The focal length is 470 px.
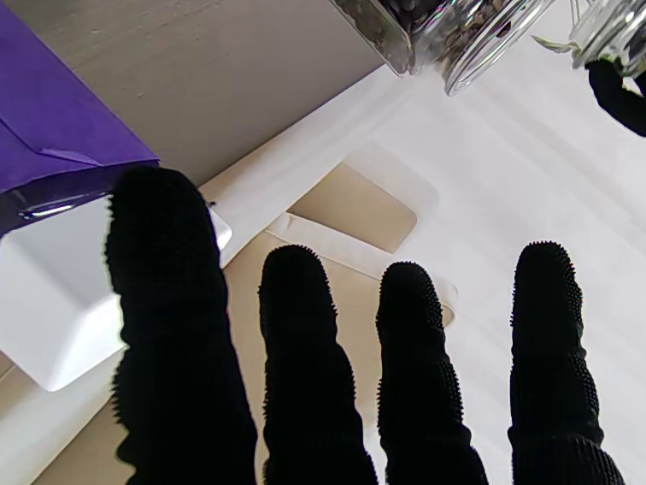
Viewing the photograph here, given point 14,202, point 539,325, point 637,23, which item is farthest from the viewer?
point 637,23

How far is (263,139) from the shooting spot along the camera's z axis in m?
0.510

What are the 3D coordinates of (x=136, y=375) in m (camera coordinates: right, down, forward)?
(-0.028, 0.021, 0.077)

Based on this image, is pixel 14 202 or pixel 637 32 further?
pixel 637 32

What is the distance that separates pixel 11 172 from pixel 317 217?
375 millimetres

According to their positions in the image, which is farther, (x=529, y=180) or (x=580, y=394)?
(x=529, y=180)

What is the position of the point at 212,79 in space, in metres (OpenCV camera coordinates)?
(-0.074, -0.113, 0.350)

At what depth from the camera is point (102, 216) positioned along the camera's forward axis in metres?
0.156

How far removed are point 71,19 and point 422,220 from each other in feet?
1.258

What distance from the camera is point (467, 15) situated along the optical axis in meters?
0.210

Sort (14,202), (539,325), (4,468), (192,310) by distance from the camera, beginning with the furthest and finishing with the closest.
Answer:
(4,468) > (14,202) > (539,325) > (192,310)

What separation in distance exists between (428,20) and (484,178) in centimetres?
40.4

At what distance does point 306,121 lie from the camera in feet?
1.734

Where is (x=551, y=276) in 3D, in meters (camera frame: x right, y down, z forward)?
(0.056, 0.008, 0.106)

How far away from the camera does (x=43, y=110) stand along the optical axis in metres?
0.163

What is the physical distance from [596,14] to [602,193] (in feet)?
1.469

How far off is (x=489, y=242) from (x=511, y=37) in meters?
0.319

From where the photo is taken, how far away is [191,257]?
0.267ft

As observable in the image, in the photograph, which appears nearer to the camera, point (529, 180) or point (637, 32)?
point (637, 32)

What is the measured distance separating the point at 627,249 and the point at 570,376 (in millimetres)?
616

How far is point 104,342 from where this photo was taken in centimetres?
16.3

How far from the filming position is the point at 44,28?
23.2 centimetres

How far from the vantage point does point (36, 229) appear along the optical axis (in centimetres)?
14.5
